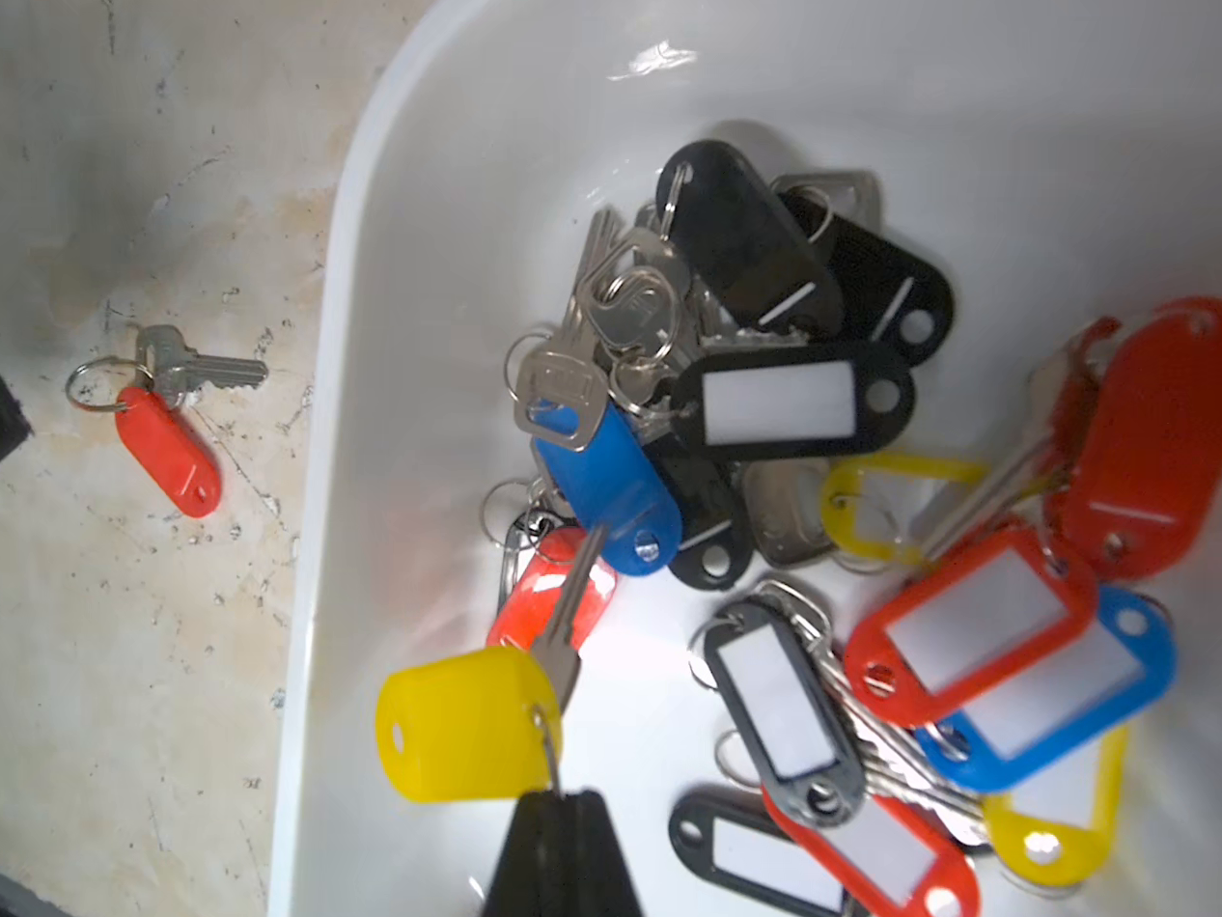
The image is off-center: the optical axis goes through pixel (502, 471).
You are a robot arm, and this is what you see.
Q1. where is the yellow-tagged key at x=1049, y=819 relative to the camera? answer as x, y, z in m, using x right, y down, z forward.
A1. [0.106, 0.069, 0.133]

